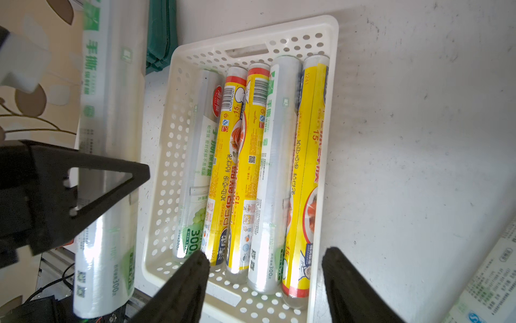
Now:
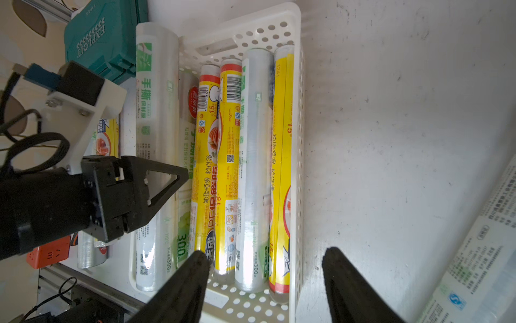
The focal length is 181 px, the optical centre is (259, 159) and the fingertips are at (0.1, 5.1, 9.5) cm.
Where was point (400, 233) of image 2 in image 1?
[418, 249]
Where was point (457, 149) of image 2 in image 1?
[480, 170]
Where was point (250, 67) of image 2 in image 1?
[280, 73]
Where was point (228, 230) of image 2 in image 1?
[244, 229]
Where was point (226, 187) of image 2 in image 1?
[245, 187]
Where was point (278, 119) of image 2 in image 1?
[304, 126]
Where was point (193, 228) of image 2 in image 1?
[209, 225]
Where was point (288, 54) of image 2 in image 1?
[318, 63]
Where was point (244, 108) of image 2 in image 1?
[270, 112]
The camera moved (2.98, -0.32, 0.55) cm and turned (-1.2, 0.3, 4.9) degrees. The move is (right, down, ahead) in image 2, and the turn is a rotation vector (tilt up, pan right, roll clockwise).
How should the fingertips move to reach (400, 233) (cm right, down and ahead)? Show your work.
In image 1: (418, 249)
Lens distortion: small
Corrected for the turn = (418, 249) rotated by (1.2, -0.3, -4.9) degrees = (422, 230)
Disparity in x = 422 − 400 = 22 px
Pixels from centre = 422 − 259 = 163 px
Depth = (focal length × move right − pixels from centre × move ahead) ÷ disparity = (181 × 2.98 − 163 × 0.55) ÷ 22 = (539.38 − 89.65) ÷ 22 = 449.73 ÷ 22 = 20.4 cm
Right of the camera ≈ 15.9 cm
Down from the camera ≈ 7.9 cm
Offset = (right, down, depth) − fingertips = (15.9, 7.9, 20.4) − (0.1, 5.1, 9.5) = (15.8, 2.8, 10.9) cm
Would closing now pinch that exact spot? no
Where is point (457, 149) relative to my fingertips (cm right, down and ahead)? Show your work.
In image 1: (480, 170)
Lens distortion: small
Corrected for the turn = (480, 170) rotated by (1.2, -0.3, -4.9) degrees = (478, 147)
Disparity in x = 478 − 457 = 21 px
Pixels from centre = 478 − 259 = 219 px
Depth = (focal length × move right − pixels from centre × move ahead) ÷ disparity = (181 × 2.98 − 219 × 0.55) ÷ 21 = (539.38 − 120.45) ÷ 21 = 418.93 ÷ 21 = 19.9 cm
Right of the camera = (x − centre x) × depth ÷ focal length = (457 − 259) × 19.9 ÷ 181 = 21.8 cm
Down from the camera = (y − centre y) × depth ÷ focal length = (149 − 159) × 19.9 ÷ 181 = -1.1 cm
Offset = (right, down, depth) − fingertips = (21.8, -1.1, 19.9) − (0.1, 5.1, 9.5) = (21.7, -6.2, 10.4) cm
Would closing now pinch that exact spot? no
